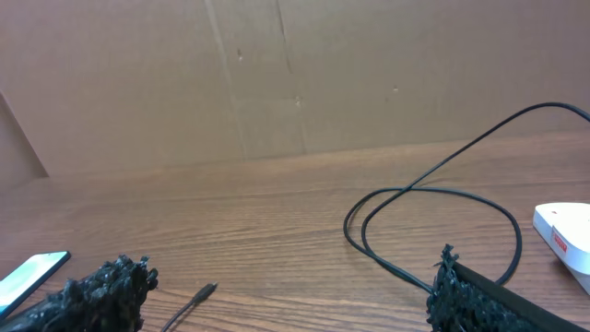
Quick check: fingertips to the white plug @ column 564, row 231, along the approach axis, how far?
About 149 millimetres

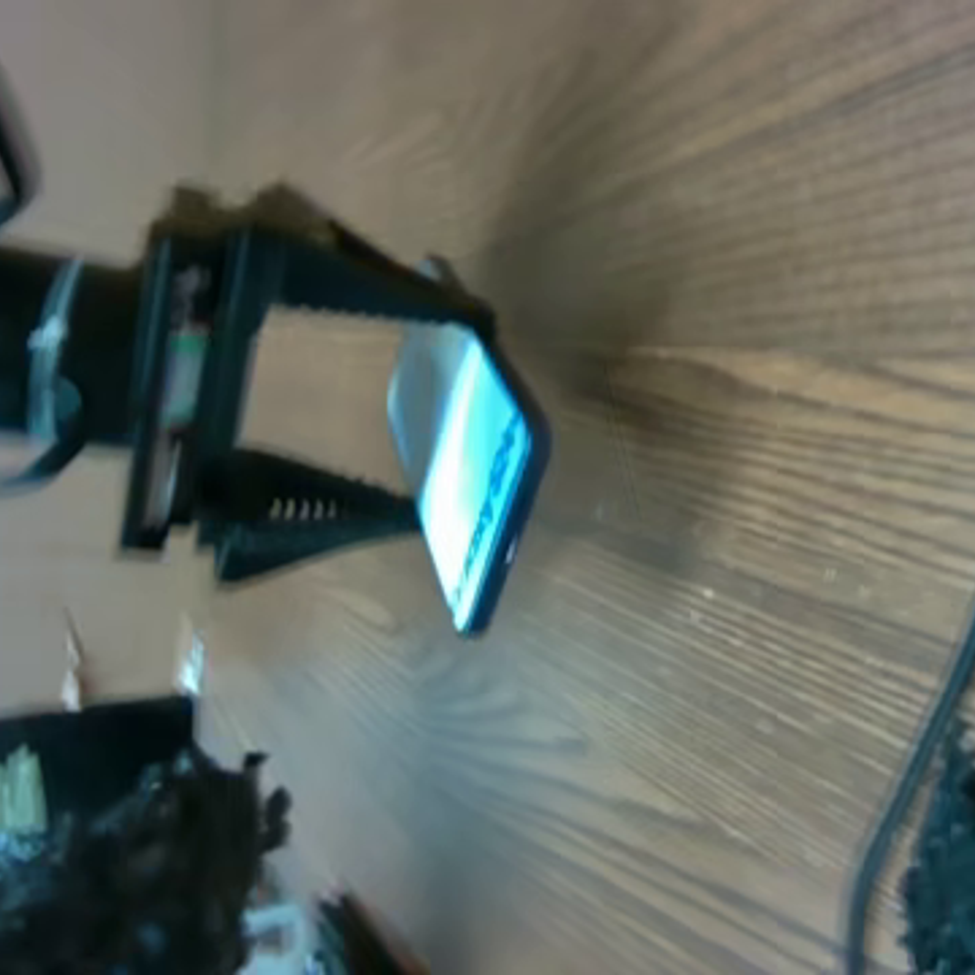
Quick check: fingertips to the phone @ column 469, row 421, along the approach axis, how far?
About 189 millimetres

